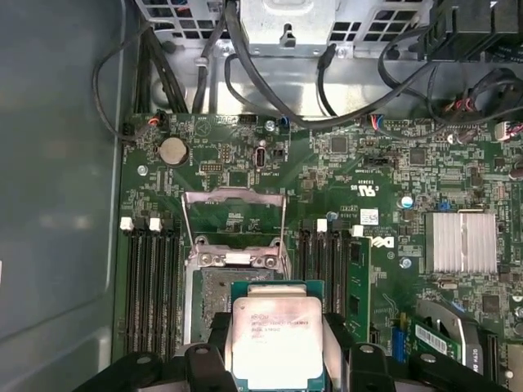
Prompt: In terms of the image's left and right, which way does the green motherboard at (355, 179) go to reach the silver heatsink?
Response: right

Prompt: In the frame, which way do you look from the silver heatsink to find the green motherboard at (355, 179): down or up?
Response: up

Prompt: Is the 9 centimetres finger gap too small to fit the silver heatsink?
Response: nope

